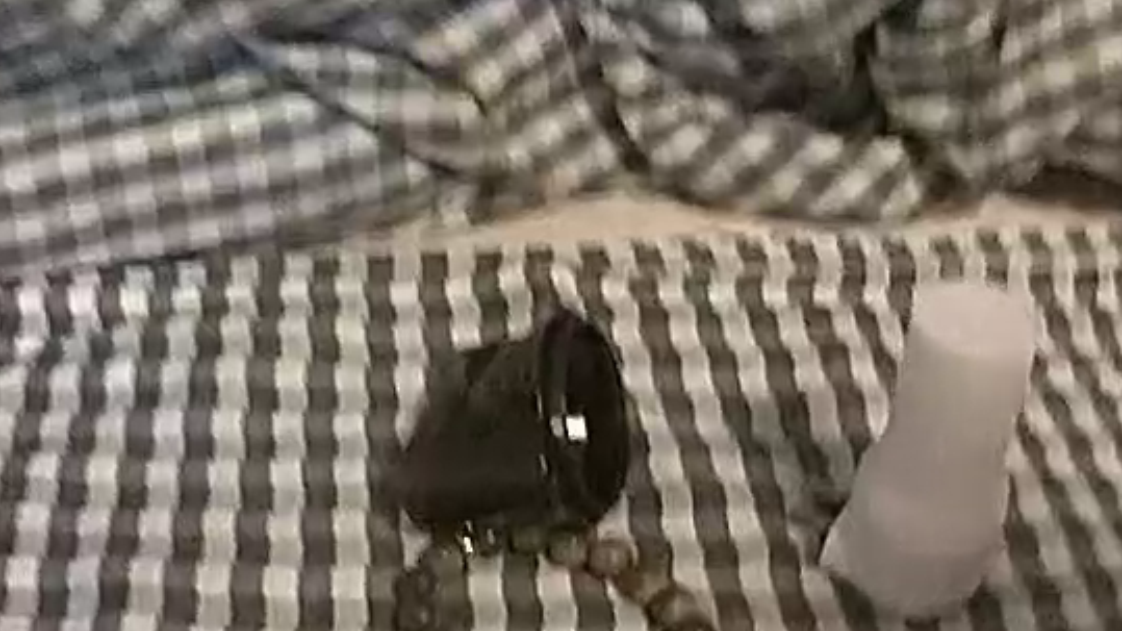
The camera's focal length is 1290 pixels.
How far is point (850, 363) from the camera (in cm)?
40.4
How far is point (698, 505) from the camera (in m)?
0.36
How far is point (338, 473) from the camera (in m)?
0.38
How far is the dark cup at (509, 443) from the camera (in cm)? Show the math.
Actual span ≈ 5.0 cm
Edges: (502, 340), (515, 522)
Span in the image = √((515 - 502)² + (522 - 340)²) = 182 px
Depth = focal length × actual span / span in the image = 1290 × 5.0 / 182 = 35.4 cm
